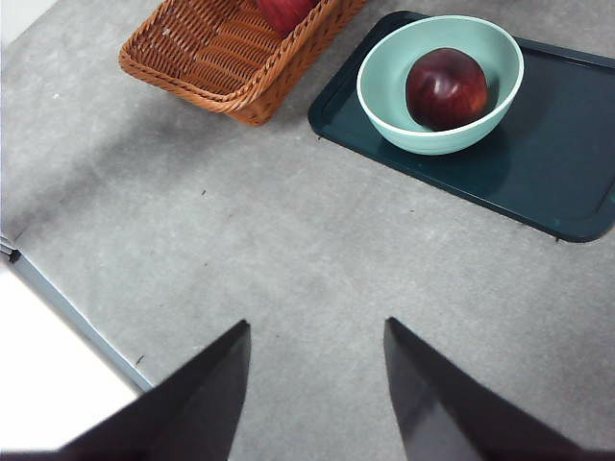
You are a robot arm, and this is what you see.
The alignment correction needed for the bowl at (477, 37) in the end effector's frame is 12.8 centimetres right and 8.9 centimetres up.
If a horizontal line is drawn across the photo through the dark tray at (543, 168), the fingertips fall below it.
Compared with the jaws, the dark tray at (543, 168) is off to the right.
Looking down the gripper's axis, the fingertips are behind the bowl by 27.2 centimetres.
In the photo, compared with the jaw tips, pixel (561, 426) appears lower.
